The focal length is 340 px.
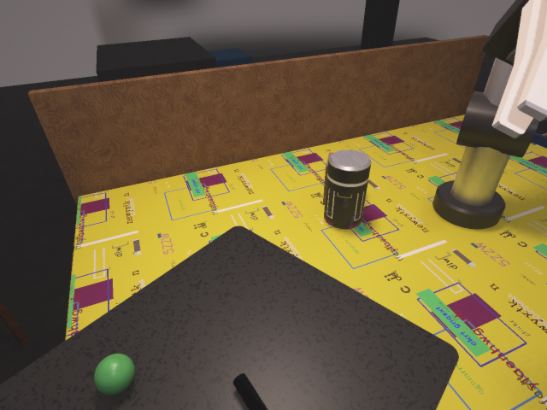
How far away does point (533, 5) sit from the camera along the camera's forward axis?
21.2cm

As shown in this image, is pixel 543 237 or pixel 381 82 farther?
pixel 381 82

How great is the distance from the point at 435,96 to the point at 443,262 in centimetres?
57.9

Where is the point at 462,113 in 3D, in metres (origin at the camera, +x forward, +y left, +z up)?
(0.994, -0.548, 0.266)

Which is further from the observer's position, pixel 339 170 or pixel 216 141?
pixel 216 141

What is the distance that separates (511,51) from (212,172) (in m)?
0.585

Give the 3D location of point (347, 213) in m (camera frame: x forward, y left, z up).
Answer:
(0.559, -0.120, -0.013)

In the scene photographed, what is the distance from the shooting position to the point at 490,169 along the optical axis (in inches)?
21.02

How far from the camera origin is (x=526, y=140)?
1.569 feet

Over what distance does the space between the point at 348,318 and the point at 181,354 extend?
0.690ft

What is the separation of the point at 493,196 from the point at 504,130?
0.474 m

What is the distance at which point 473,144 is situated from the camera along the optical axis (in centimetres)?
52.8

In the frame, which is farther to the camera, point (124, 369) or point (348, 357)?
point (348, 357)

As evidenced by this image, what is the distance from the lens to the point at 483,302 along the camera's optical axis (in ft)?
1.499

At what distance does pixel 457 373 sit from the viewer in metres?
0.381

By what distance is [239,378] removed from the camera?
36.1cm

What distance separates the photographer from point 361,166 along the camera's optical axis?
0.515 meters
